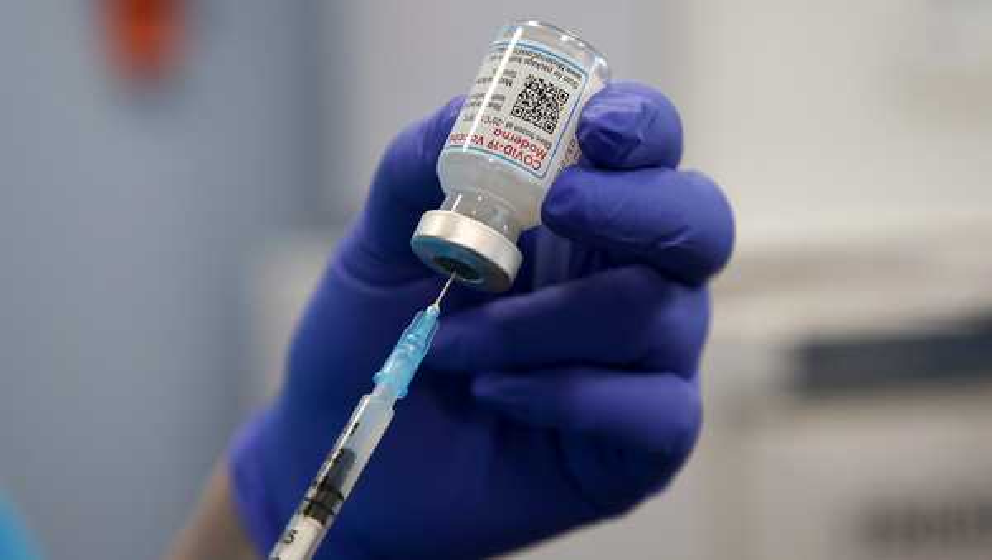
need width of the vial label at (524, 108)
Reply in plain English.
roughly 2.5 centimeters
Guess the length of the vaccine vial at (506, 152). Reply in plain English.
Roughly 5.1 centimeters at its longest.
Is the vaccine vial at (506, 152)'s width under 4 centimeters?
yep
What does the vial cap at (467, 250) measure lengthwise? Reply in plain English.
Approximately 2.1 centimeters.
